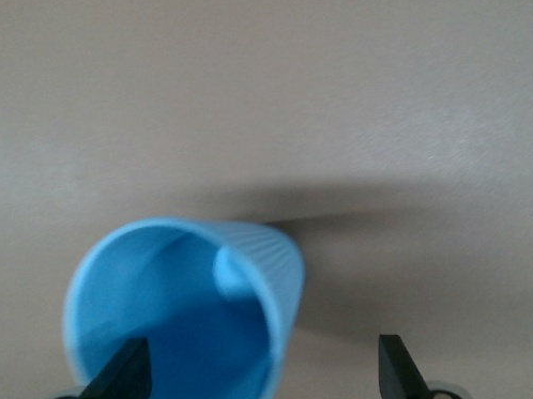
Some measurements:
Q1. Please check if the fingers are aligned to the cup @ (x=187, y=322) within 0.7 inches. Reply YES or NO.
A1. NO

